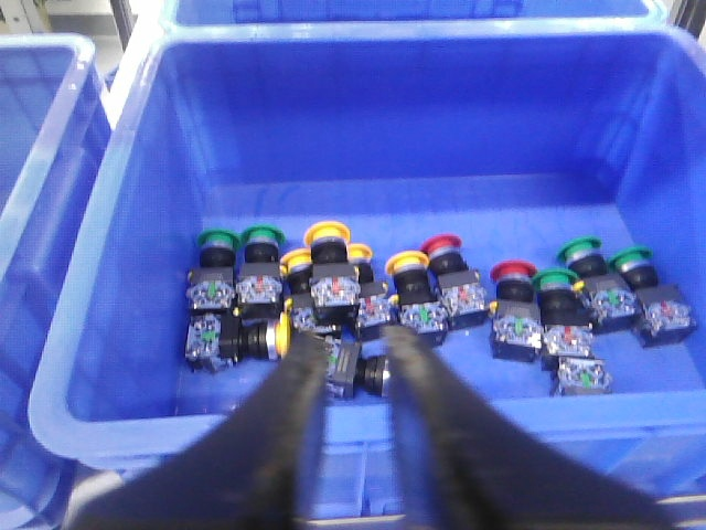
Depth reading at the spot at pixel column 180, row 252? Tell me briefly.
The depth is 16.9 inches.
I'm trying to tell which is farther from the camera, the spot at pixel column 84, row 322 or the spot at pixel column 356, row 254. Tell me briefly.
the spot at pixel column 356, row 254
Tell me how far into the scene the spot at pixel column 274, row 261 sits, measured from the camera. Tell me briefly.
It's roughly 17.9 inches from the lens.
